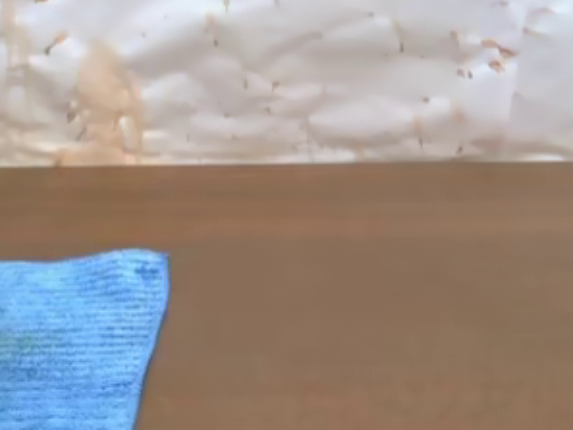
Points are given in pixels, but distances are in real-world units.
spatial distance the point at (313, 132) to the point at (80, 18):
24 centimeters
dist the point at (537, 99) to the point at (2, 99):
51 centimeters
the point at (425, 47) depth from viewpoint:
59 centimeters
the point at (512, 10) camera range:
58 centimeters
